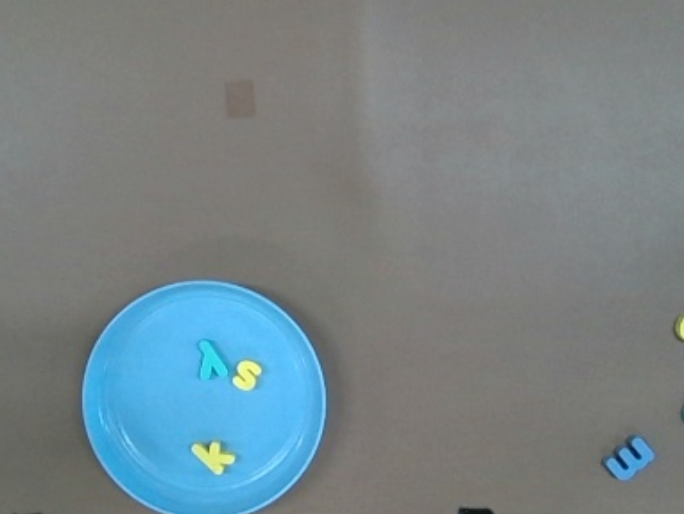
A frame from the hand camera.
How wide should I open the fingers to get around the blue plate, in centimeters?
19.9 centimeters
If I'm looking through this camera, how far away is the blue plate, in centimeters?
57.6 centimeters
